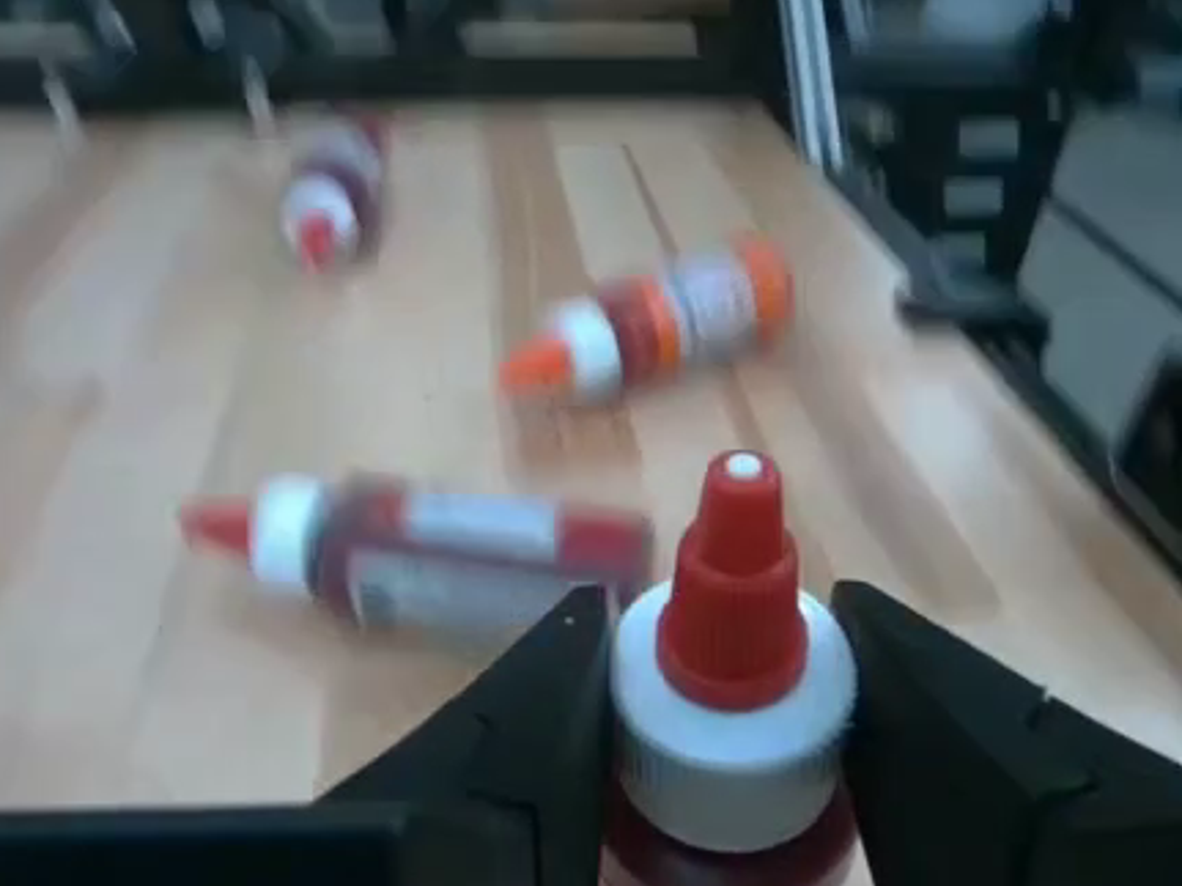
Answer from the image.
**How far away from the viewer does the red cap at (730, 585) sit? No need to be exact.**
8 cm.

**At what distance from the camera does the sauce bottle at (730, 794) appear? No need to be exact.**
9 cm.

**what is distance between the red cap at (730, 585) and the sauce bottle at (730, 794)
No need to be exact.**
2 cm.

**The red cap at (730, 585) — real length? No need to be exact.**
3 cm.

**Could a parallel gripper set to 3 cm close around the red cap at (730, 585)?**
Yes.

